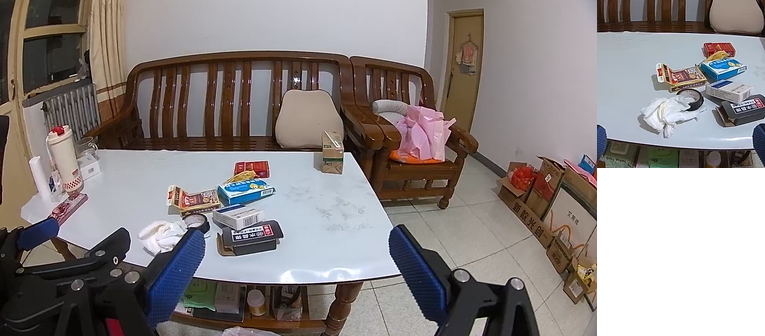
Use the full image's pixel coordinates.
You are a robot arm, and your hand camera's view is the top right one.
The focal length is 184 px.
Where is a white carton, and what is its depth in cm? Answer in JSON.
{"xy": [729, 91], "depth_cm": 34.6}
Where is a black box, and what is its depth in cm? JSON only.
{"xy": [745, 109], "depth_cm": 33.2}
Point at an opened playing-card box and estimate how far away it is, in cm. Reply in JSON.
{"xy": [680, 77], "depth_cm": 43.0}
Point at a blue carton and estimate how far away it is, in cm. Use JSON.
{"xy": [723, 67], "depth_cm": 43.7}
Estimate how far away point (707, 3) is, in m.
1.350
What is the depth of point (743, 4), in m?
1.220
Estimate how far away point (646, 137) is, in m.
0.319
